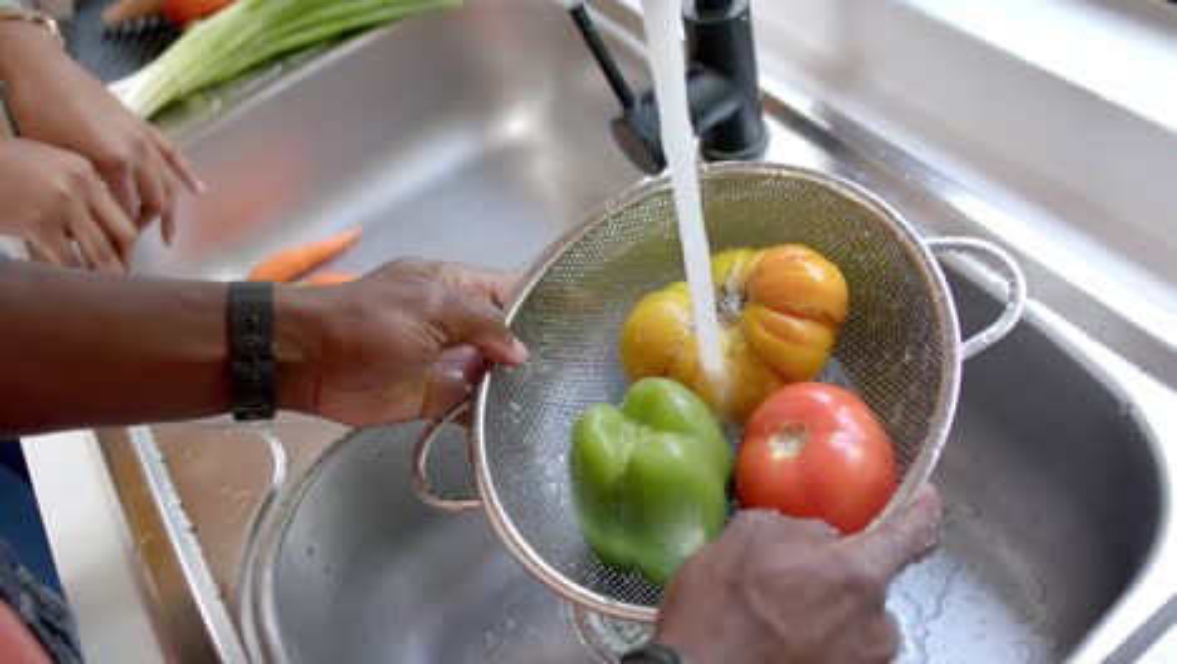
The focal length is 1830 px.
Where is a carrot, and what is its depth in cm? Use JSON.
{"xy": [303, 257], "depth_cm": 118.9}
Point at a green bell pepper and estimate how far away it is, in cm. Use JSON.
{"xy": [650, 479], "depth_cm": 83.4}
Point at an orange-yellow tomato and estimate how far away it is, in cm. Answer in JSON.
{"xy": [750, 323], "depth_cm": 89.0}
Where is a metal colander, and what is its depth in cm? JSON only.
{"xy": [647, 260], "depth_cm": 97.2}
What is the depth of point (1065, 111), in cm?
95.3
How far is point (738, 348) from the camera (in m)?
0.90
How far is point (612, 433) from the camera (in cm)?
85.7
